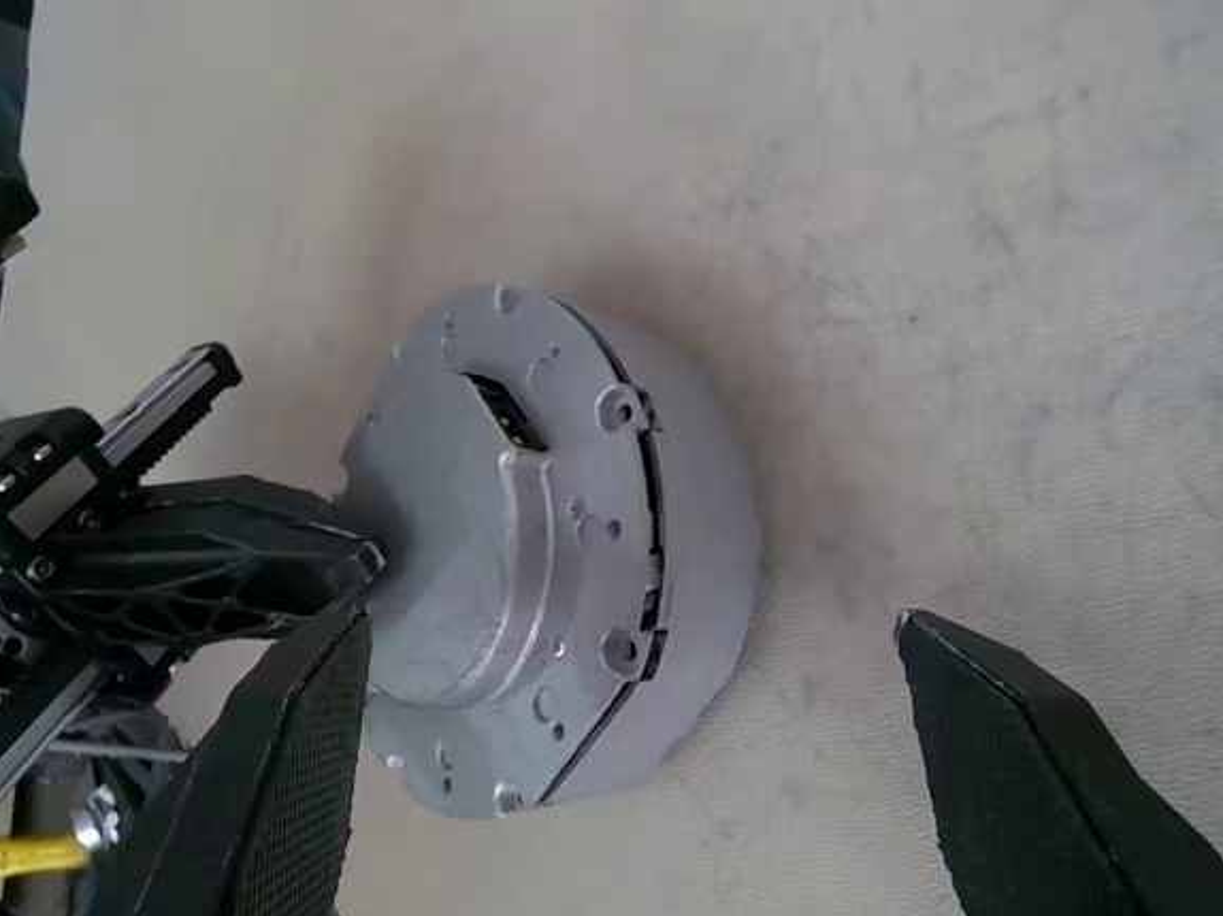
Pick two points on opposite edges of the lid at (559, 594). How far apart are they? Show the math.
Actual size ~ 8.4 cm
Endpoints: (531, 290), (578, 797)
Size in the image = sqrt((578 - 531)**2 + (797 - 290)**2) = 509 px
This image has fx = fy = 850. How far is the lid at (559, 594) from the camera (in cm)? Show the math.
Distance = focal length * actual size / size in the image = 850 * 8.4 / 509 = 14.0 cm
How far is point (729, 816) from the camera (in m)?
0.154
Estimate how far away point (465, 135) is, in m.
0.221
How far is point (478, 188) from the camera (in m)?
0.217
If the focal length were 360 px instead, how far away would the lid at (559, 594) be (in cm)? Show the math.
Distance = focal length * actual size / size in the image = 360 * 8.4 / 509 = 5.9 cm
